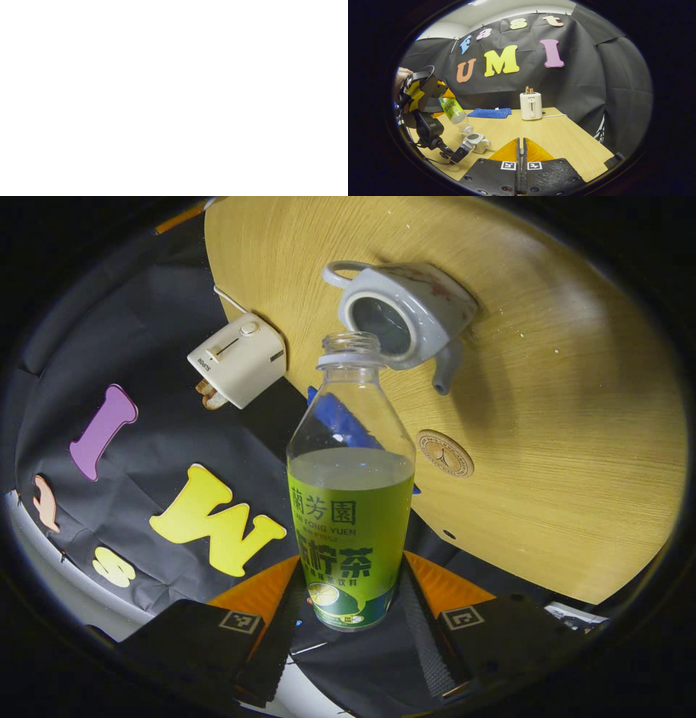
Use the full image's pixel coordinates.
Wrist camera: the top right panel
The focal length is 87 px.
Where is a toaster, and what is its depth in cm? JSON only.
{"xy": [531, 105], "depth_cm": 47.0}
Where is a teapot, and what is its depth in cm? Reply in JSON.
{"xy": [477, 141], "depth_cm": 18.8}
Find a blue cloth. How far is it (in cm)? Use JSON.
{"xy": [489, 113], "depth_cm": 62.7}
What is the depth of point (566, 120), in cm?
40.9
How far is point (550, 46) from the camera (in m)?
0.534
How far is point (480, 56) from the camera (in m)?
0.737
